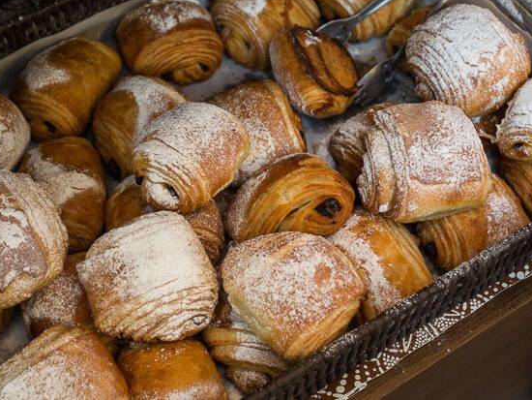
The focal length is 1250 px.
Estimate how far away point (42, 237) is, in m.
0.738
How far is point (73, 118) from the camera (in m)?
0.858
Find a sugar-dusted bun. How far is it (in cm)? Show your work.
Location: (150, 280)
Endpoints: (76, 267), (216, 291)
Apparent span = sqrt((216 - 76)^2 + (291 - 267)^2) = 142 px
Actual span: about 8.2 cm
Distance from the camera = focal length * actual span / apparent span = 1250 * 8.2 / 142 = 72.2 cm
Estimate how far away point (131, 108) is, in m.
0.841
